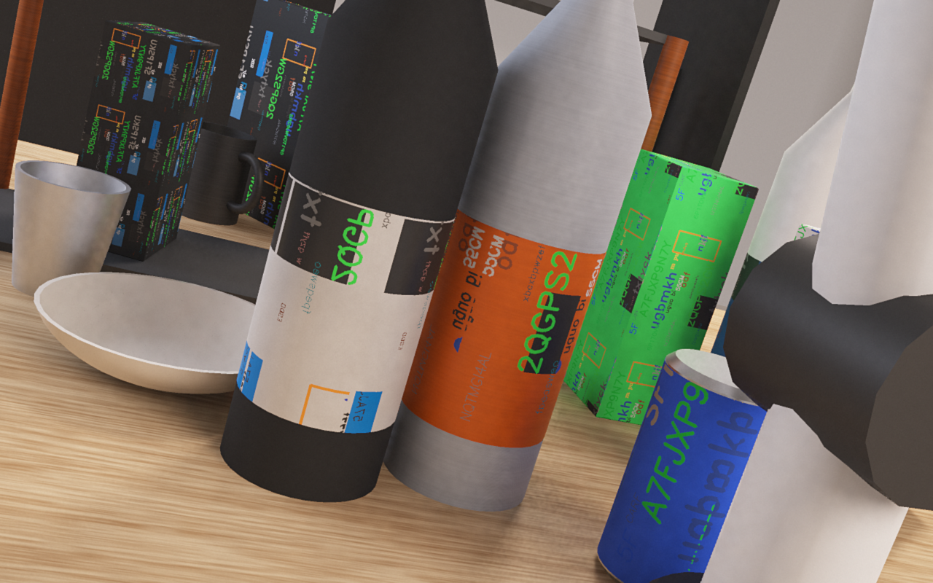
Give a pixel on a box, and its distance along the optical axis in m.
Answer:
(147, 126), 0.770 m

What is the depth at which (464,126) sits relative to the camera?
48.4 cm

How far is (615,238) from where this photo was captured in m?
0.804

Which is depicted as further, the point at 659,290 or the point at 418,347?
the point at 659,290

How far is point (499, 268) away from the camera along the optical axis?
52.6cm

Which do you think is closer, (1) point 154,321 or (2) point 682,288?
(1) point 154,321

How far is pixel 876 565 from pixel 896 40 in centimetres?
20.5

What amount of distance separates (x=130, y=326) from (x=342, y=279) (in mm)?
237

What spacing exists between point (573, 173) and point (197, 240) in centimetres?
49.3

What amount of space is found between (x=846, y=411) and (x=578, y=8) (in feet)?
0.838

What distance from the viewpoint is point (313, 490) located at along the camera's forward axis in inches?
20.19

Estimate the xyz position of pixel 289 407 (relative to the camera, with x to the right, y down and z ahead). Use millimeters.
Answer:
(-88, 58, 501)

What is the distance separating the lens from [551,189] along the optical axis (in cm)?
51.4

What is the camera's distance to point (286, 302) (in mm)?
495

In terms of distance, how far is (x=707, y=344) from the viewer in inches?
44.75

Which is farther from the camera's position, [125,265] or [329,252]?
[125,265]

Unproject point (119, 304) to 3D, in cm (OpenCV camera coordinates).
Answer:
(-22.9, 0.9, 66.2)

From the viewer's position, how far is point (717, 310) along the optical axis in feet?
4.439
